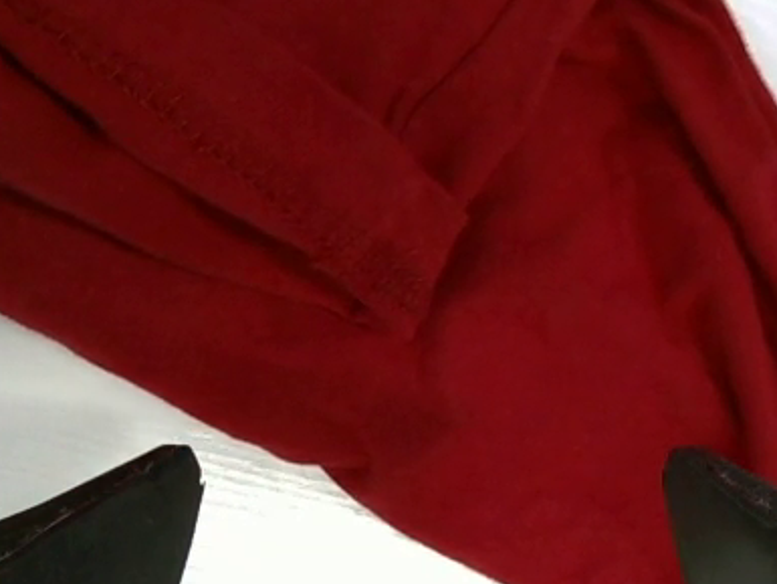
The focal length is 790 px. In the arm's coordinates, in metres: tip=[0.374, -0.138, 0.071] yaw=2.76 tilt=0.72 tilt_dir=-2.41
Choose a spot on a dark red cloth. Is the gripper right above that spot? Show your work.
Dark red cloth: pixel (416, 176)
Where the gripper would land: (370, 399)
Offset right in the picture ≈ 0.005 m
Offset up in the picture ≈ 0.052 m
Picture right, in the arm's axes = (cos(yaw), sin(yaw)) = (cos(2.76), sin(2.76)) = (-0.928, 0.372)
Picture up, in the arm's axes = (-sin(yaw), cos(yaw)) = (-0.372, -0.928)
Move = offset right × picture right + offset up × picture up = 0.005 × (-0.928, 0.372) + 0.052 × (-0.372, -0.928) = (-0.024, -0.046) m
Goal = tip + move = (0.374, -0.138) + (-0.024, -0.046) = (0.350, -0.184) m
Distance to move = √((-0.024)² + (-0.046)²) = 0.052 m
Lined up (within 0.02 m)? 0.052 ≥ 0.02, so no
